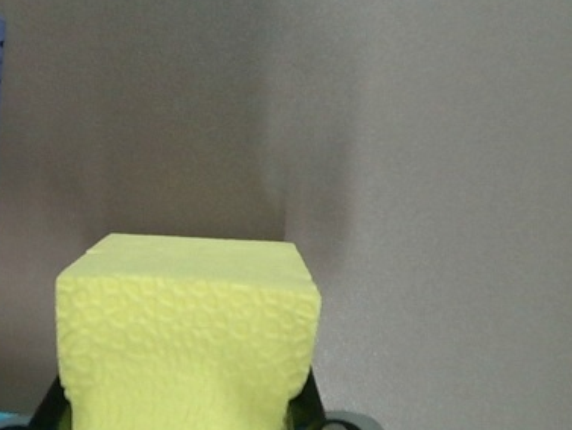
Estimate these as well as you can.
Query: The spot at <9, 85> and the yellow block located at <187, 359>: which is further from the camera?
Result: the spot at <9, 85>
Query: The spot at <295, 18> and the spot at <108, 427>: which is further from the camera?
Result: the spot at <295, 18>
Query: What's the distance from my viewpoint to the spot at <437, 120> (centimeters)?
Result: 20.7 cm
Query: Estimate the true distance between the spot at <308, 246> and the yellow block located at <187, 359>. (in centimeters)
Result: 8.2 cm
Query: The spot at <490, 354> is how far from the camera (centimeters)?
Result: 21.8 cm
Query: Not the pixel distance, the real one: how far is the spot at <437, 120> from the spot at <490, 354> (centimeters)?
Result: 8.4 cm
